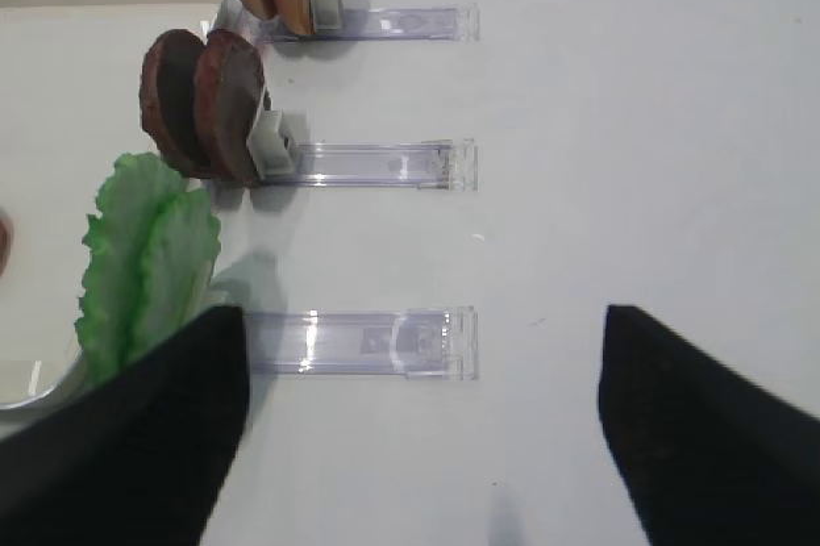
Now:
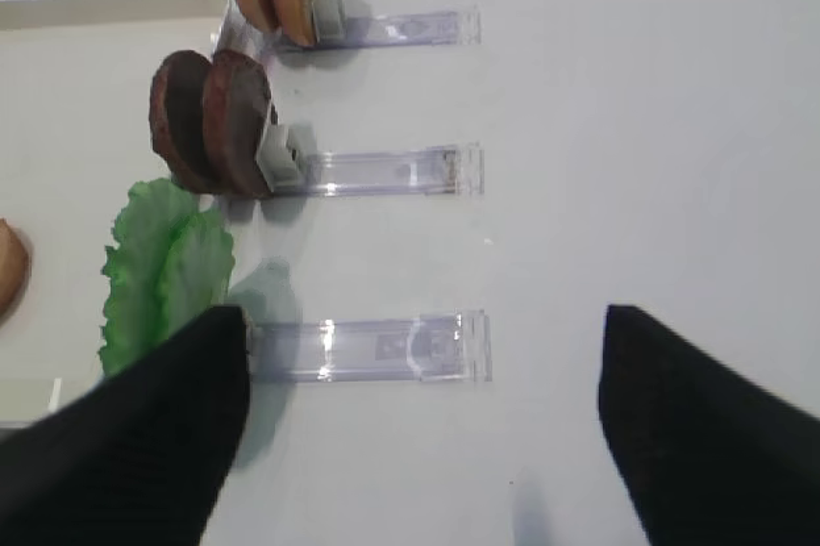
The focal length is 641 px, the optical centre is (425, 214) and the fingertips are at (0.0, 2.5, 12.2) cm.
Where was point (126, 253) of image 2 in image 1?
[109, 224]
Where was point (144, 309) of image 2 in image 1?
[125, 284]
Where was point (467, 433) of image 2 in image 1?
[452, 431]
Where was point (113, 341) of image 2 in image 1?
[91, 313]
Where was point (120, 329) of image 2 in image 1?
[99, 301]
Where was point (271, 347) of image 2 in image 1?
[254, 337]
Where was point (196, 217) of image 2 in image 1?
[183, 196]
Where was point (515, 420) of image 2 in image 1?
[501, 419]
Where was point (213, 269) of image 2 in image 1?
[198, 250]
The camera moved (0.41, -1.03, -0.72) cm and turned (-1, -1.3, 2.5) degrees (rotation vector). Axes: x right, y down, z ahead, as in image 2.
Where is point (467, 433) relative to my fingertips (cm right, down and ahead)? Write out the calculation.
Same point in image 1: (452, 431)
Lens distortion: small
Corrected for the turn = (452, 431) rotated by (1, 1.3, -2.5) degrees = (476, 417)
Parallax in y = 417 − 433 = -16 px
Pixels from centre = 417 − 214 = 203 px
Depth = (focal length × move down − pixels from centre × move ahead) ÷ parallax = (641 × (-1.03) − 203 × (-0.72)) ÷ (-16) = (-660.23 − (-146.16)) ÷ (-16) = -514.07 ÷ (-16) = 32.1 cm
Right of the camera = (x − centre x) × depth ÷ focal length = (467 − 425) × 32.1 ÷ 641 = 2.1 cm
Down from the camera = (y − centre y) × depth ÷ focal length = (433 − 214) × 32.1 ÷ 641 = 11.0 cm
Offset = (right, down, depth) − fingertips = (2.1, 11.0, 32.1) − (0.0, 2.5, 12.2) = (2.1, 8.5, 19.9) cm
Is that point where the fingertips would close? no
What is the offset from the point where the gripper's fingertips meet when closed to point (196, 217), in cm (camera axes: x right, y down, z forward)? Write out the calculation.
Same point in image 1: (183, 196)
Lens distortion: small
Corrected for the turn = (183, 196) rotated by (1, 1.3, -2.5) degrees = (199, 195)
Parallax in y = 195 − 217 = -22 px
Pixels from centre = 195 − 214 = -19 px
Depth = (focal length × move down − pixels from centre × move ahead) ÷ parallax = (641 × (-1.03) − (-19) × (-0.72)) ÷ (-22) = (-660.23 − 13.68) ÷ (-22) = -673.91 ÷ (-22) = 30.6 cm
Right of the camera = (x − centre x) × depth ÷ focal length = (196 − 425) × 30.6 ÷ 641 = -10.9 cm
Down from the camera = (y − centre y) × depth ÷ focal length = (217 − 214) × 30.6 ÷ 641 = 0.1 cm
Offset = (right, down, depth) − fingertips = (-10.9, 0.1, 30.6) − (0.0, 2.5, 12.2) = (-10.9, -2.4, 18.4) cm
Is that point where the fingertips would close? no
